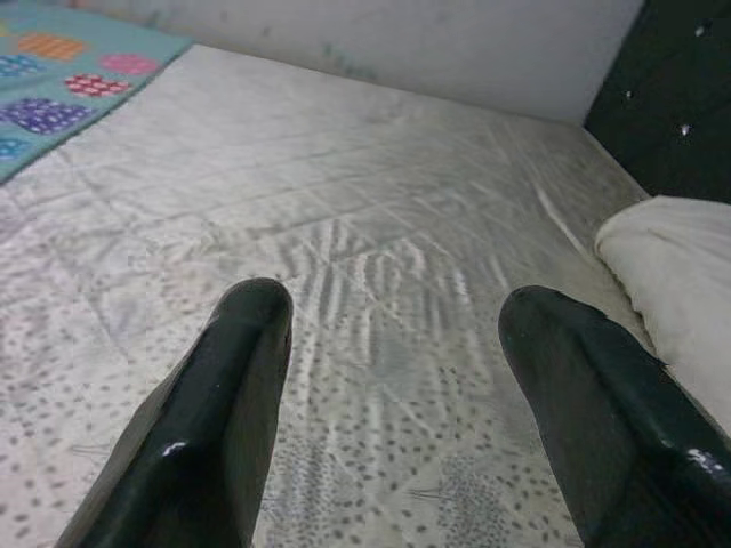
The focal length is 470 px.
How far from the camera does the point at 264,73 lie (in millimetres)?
1261

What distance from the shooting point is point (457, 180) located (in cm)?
99.7

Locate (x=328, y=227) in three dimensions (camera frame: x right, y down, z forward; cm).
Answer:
(-6.8, -7.3, 75.0)

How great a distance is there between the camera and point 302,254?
26.83 inches

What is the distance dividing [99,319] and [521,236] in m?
0.693

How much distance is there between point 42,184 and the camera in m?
0.686

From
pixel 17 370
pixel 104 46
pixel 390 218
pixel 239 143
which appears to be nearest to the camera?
pixel 17 370

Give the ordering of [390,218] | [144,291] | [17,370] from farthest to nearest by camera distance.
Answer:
[390,218] → [144,291] → [17,370]

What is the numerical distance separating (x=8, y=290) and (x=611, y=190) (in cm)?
120.1

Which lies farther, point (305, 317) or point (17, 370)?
point (305, 317)

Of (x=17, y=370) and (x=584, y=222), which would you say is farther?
(x=584, y=222)

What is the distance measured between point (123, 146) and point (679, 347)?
36.43 inches

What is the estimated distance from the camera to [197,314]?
549mm

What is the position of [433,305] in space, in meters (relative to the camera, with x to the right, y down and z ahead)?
(0.088, 0.045, 0.655)

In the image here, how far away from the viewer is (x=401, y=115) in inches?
48.77

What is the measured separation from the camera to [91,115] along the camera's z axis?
870mm

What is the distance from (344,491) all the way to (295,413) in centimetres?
9.2

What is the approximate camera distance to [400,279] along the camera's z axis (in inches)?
26.99

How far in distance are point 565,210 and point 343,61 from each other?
2.668 feet

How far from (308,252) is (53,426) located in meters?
0.373

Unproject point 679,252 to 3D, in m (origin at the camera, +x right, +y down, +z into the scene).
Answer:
(0.465, -0.031, 0.701)

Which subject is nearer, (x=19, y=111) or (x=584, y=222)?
(x=19, y=111)

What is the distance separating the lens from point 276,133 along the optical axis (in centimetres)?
98.5
